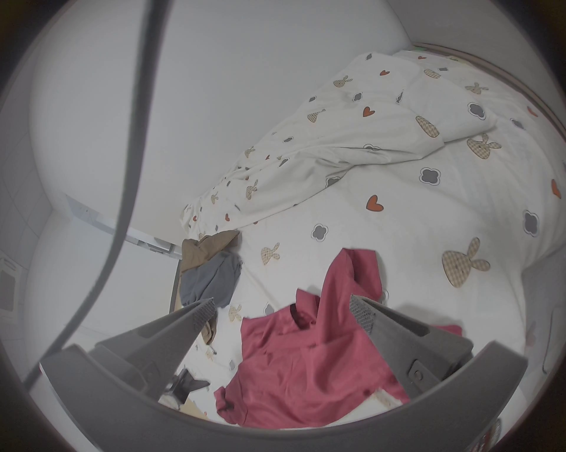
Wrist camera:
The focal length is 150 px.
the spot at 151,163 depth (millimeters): 859
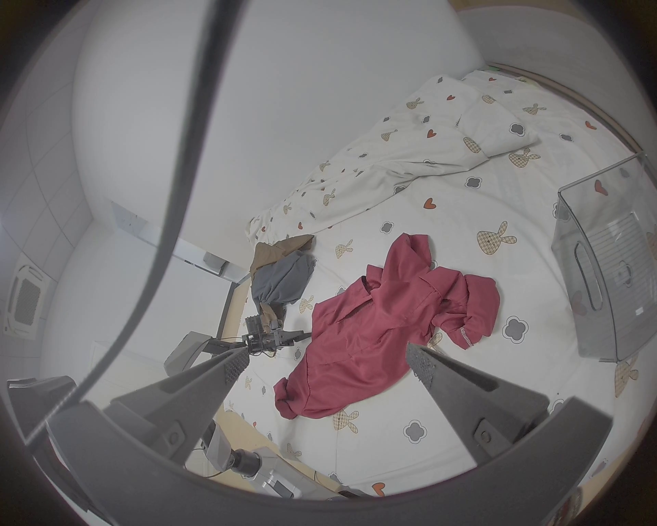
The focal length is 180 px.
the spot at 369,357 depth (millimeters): 324
